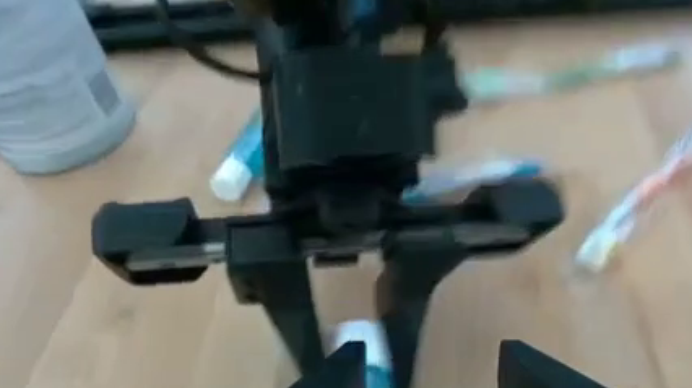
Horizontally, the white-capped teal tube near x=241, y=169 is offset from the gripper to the left.
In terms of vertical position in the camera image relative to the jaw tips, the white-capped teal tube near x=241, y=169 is further up.
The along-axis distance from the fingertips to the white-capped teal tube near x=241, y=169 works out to 25.8 centimeters.
